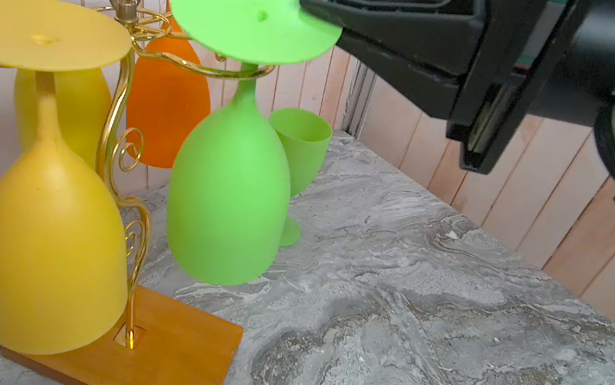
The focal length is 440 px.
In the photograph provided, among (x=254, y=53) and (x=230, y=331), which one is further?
(x=230, y=331)

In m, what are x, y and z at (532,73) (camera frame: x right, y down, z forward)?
(0.079, -0.039, 0.163)

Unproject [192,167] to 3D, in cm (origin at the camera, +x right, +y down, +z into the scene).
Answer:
(-6.1, -1.2, 22.7)

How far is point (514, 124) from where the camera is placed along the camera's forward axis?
0.588 ft

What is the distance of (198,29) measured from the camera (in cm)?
16.3

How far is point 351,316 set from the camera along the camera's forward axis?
54.8 cm

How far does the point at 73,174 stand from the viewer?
0.701ft

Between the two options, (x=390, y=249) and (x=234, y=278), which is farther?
(x=390, y=249)

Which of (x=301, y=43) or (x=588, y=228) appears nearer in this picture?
(x=301, y=43)

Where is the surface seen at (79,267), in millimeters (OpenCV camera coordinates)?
(-120, 37, 220)

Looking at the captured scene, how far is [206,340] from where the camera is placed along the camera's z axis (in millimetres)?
449

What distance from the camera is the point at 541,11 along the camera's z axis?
0.15 meters

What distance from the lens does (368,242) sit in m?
0.66

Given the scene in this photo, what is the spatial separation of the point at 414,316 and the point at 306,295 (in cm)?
14.2

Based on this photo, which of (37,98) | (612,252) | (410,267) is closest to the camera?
(37,98)

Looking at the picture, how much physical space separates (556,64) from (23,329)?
275 millimetres

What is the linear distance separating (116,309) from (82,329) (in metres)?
0.02

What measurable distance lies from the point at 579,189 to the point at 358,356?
45.2 cm

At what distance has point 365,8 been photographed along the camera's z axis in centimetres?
17.9

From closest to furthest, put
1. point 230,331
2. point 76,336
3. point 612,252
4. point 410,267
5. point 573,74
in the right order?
point 573,74
point 76,336
point 230,331
point 410,267
point 612,252

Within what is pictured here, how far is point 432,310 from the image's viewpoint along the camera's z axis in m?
0.59

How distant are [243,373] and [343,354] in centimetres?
11.9

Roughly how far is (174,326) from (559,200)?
62.2 cm
